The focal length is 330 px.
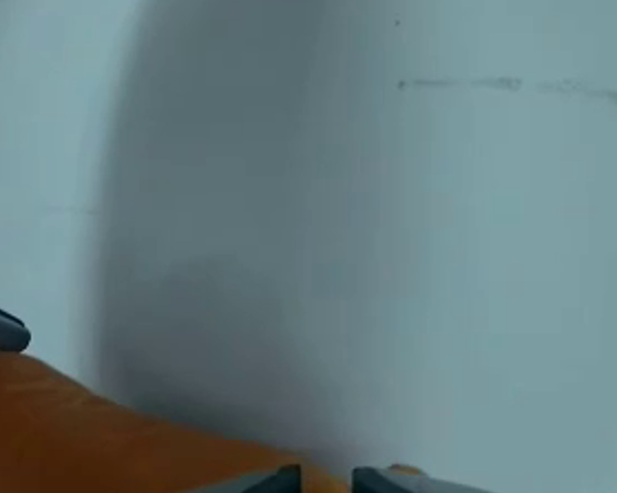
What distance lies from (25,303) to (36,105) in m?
0.316

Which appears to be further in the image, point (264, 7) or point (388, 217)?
point (264, 7)

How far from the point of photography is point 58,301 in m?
0.364

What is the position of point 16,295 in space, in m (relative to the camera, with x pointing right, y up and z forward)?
(-0.526, -0.069, 0.495)

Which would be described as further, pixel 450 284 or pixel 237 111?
pixel 237 111

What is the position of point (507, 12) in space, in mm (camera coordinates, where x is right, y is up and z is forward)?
(85, 106, 123)

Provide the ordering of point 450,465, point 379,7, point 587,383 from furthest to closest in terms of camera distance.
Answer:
point 379,7
point 450,465
point 587,383

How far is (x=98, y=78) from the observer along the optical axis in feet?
1.009

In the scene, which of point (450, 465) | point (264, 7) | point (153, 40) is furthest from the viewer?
point (153, 40)

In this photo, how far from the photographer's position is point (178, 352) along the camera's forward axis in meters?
0.230

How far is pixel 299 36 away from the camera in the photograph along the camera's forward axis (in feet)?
0.584

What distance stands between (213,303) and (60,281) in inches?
11.02

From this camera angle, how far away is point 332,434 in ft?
0.533

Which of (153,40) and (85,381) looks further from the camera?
(85,381)

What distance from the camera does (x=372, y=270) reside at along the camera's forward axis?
0.154 metres

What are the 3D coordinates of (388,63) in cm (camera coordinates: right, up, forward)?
(3.7, 8.8, 15.2)

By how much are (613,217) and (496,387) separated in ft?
0.275

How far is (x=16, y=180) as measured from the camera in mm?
481

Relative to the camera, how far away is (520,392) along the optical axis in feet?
0.383

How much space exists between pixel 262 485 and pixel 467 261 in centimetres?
11.4

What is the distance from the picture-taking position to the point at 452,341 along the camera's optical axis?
134 millimetres

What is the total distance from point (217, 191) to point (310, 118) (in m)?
0.074

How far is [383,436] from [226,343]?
111 mm
